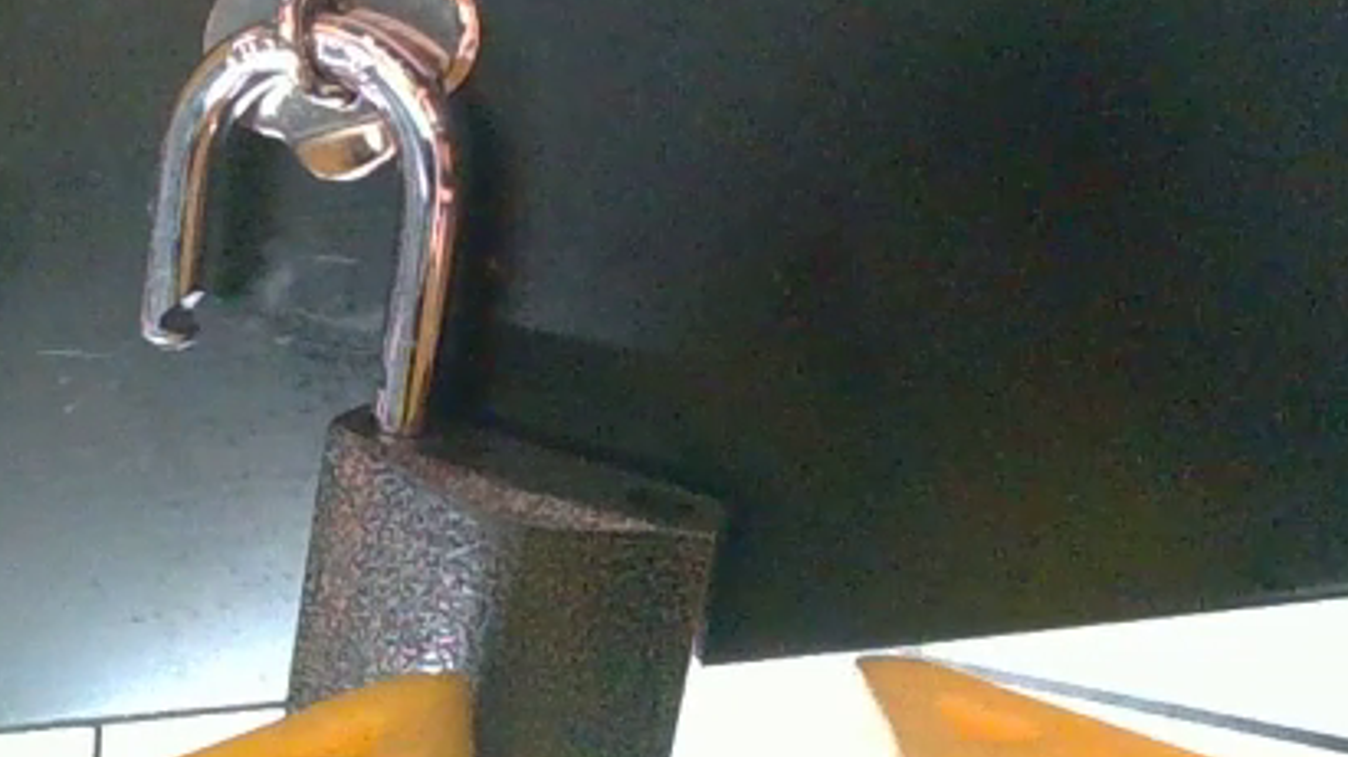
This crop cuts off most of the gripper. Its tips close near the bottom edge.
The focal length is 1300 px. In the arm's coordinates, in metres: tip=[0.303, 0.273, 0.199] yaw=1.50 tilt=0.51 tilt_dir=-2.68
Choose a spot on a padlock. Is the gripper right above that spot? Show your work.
Padlock: at (519, 568)
Where the gripper would land: (654, 733)
Error right in the image ~ -0.008 m
Error up in the image ~ 0.013 m
Image right, in the arm's axes = (cos(yaw), sin(yaw)) = (cos(1.50), sin(1.50)) = (0.071, 0.997)
Image up, in the arm's axes = (-sin(yaw), cos(yaw)) = (-0.997, 0.071)
Move = error right * image right + error up * image up = -0.008 * (0.071, 0.997) + 0.013 * (-0.997, 0.071) = (-0.014, -0.007) m
Goal = tip + move = (0.303, 0.273) + (-0.014, -0.007) = (0.289, 0.266) m
Distance to move = sqrt((-0.014)**2 + (-0.007)**2) = 0.016 m
Lined up (within 0.02 m)? 0.016 < 0.02, so yes
